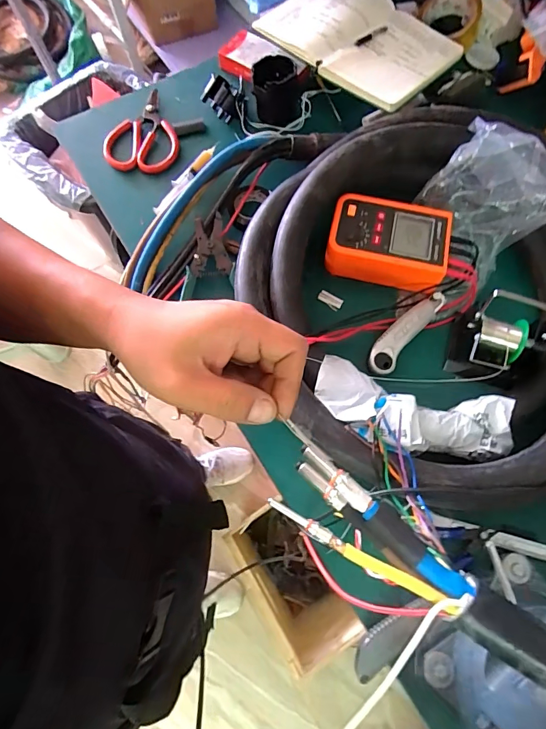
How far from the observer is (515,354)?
499mm

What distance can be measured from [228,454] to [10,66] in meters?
2.179

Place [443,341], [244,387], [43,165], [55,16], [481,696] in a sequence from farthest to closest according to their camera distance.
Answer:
[55,16], [43,165], [443,341], [481,696], [244,387]

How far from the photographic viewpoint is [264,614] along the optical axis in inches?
46.04

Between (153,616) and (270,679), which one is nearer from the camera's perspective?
(153,616)

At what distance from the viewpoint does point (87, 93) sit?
120.2 cm

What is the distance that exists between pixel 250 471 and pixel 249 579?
0.305m

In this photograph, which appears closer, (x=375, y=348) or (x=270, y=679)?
(x=375, y=348)

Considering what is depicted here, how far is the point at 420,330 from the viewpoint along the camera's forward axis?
554 millimetres

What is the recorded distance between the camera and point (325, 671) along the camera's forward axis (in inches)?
46.14

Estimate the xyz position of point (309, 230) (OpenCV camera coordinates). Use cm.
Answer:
(4.6, -16.8, 50.6)

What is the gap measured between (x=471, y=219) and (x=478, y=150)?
9.1cm

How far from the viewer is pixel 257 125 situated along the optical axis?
0.689m

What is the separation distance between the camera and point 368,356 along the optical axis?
534mm

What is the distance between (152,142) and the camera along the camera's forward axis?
0.697 meters

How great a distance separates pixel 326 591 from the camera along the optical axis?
44.78 inches

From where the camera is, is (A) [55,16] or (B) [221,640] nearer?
(B) [221,640]

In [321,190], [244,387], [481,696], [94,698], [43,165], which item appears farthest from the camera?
[43,165]

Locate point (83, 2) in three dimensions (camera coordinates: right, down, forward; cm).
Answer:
(-92.1, -177.1, 198.2)

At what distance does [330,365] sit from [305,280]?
16.0cm

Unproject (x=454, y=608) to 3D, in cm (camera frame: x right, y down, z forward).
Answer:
(13.8, 18.4, 31.7)

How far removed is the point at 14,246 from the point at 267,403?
0.217 metres

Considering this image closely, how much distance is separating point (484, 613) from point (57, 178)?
1234mm
